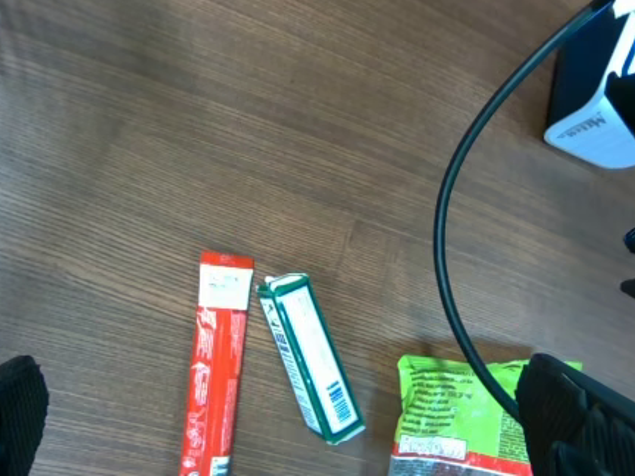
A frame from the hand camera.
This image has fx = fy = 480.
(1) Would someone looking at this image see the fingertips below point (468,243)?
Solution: yes
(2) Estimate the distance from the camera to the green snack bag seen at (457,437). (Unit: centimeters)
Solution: 30.5
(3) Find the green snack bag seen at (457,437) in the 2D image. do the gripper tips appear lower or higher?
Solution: higher
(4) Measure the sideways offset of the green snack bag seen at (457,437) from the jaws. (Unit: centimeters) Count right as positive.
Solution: 11.2
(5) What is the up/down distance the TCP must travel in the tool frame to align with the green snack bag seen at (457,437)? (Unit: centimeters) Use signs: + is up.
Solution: -19.2
